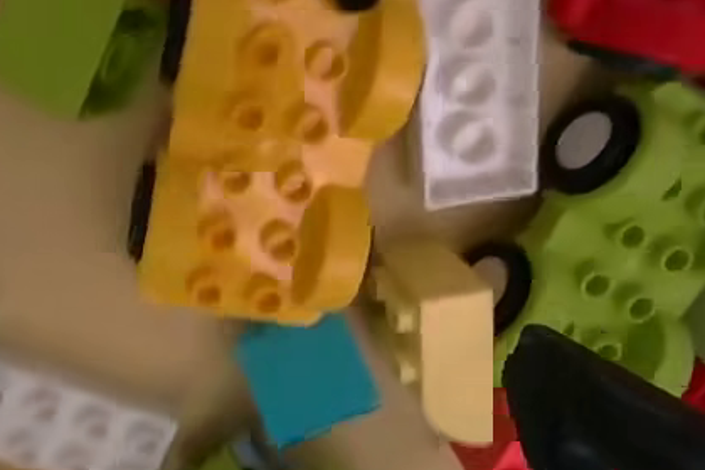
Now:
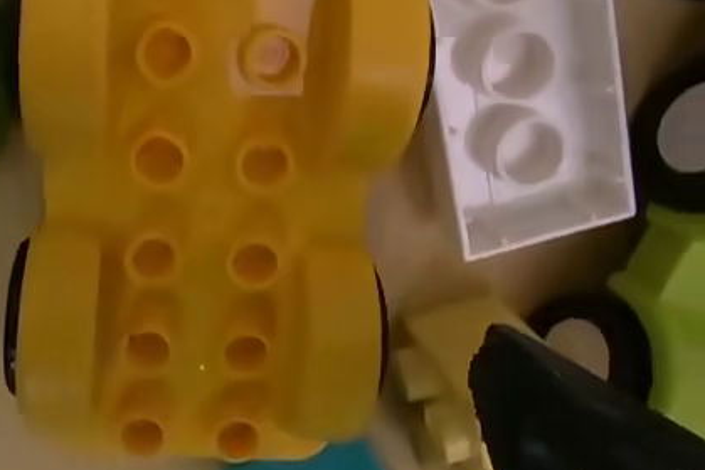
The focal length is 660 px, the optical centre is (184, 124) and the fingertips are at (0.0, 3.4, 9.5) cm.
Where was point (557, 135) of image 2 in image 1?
[493, 136]
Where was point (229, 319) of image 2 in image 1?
[276, 225]
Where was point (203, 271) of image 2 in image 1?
[265, 193]
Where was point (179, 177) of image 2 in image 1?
[259, 131]
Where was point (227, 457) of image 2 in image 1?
[261, 314]
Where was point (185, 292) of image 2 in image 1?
[251, 205]
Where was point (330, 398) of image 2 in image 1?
[331, 284]
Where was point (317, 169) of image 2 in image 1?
[343, 137]
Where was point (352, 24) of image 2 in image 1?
[380, 51]
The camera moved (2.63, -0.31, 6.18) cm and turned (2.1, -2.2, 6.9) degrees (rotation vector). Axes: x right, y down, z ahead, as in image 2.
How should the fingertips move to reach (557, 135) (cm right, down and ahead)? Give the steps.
Match in image 1: (493, 136)
Lens distortion: small
Without the rotation = (493, 136) rotated by (-2.1, 2.2, -6.9) degrees = (525, 121)
Disparity in x = 525 - 557 = -32 px
Pixels from centre = 525 - 184 = 341 px
Depth = (focal length * move right - pixels from centre * move ahead) / disparity = (660 * 2.63 - 341 * 6.18) / (-32) = (1735.8 - 2107.38) / (-32) = -371.58 / (-32) = 11.6 cm
Right of the camera = (x - centre x) * depth / focal length = (557 - 184) * 11.6 / 660 = 6.6 cm
Down from the camera = (y - centre y) * depth / focal length = (135 - 124) * 11.6 / 660 = 0.2 cm
From the fingertips = (right, down, depth) - fingertips = (6.6, 0.2, 11.6) - (0.0, 3.4, 9.5) = (6.6, -3.2, 2.1) cm
Between the fingers? no
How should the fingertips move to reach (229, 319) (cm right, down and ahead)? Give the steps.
Match in image 1: (276, 225)
Lens distortion: small
Without the rotation = (276, 225) rotated by (-2.1, 2.2, -6.9) degrees = (316, 237)
Disparity in x = 316 - 229 = 87 px
Pixels from centre = 316 - 184 = 132 px
Depth = (focal length * move right - pixels from centre * move ahead) / disparity = (660 * 2.63 - 132 * 6.18) / 87 = (1735.8 - 815.76) / 87 = 920.04 / 87 = 10.6 cm
Right of the camera = (x - centre x) * depth / focal length = (229 - 184) * 10.6 / 660 = 0.7 cm
Down from the camera = (y - centre y) * depth / focal length = (319 - 124) * 10.6 / 660 = 3.1 cm
From the fingertips = (right, down, depth) - fingertips = (0.7, 3.1, 10.6) - (0.0, 3.4, 9.5) = (0.7, -0.3, 1.1) cm
Between the fingers? maybe
